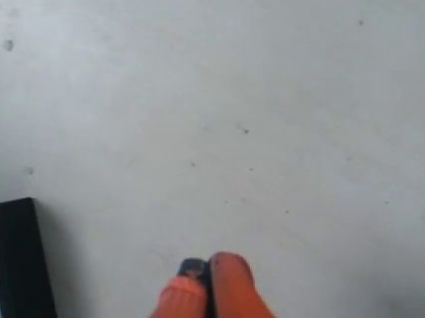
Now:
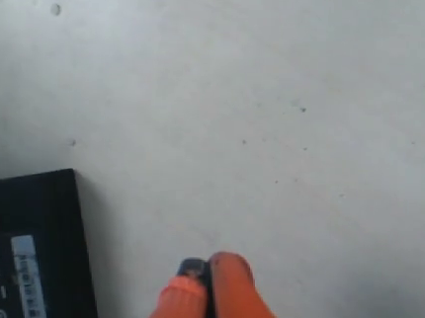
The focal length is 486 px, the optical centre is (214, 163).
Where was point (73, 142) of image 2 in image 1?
[31, 171]
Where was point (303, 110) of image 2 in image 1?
[247, 132]
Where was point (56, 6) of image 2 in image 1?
[8, 42]
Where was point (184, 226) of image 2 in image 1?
[141, 248]
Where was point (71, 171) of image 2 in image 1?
[30, 199]
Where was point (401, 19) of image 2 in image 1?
[331, 43]
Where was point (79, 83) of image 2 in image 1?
[34, 114]
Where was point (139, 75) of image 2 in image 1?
[91, 104]
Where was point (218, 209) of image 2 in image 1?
[173, 230]
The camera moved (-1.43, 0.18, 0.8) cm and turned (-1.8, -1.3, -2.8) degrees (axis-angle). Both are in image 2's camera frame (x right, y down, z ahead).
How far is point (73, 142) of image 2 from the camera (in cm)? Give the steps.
Match in image 1: (31, 171)
Lens distortion: small
With the camera's turn undone = (31, 171) rotated by (1.8, 1.3, 2.8) degrees = (44, 147)
Disparity in x = 44 - 73 = -29 px
Pixels from centre = 44 - 214 = -170 px
Depth = (focal length * move right - pixels from centre * move ahead) / disparity = (486 * (-1.43) - (-170) * 0.8) / (-29) = (-694.98 - (-136)) / (-29) = -558.98 / (-29) = 19.3 cm
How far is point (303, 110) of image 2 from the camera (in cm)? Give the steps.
Match in image 1: (247, 132)
Lens distortion: small
With the camera's turn undone = (247, 132) rotated by (1.8, 1.3, 2.8) degrees = (260, 118)
Disparity in x = 260 - 303 = -43 px
Pixels from centre = 260 - 214 = 46 px
Depth = (focal length * move right - pixels from centre * move ahead) / disparity = (486 * (-1.43) - 46 * 0.8) / (-43) = (-694.98 - 36.8) / (-43) = -731.78 / (-43) = 17.0 cm
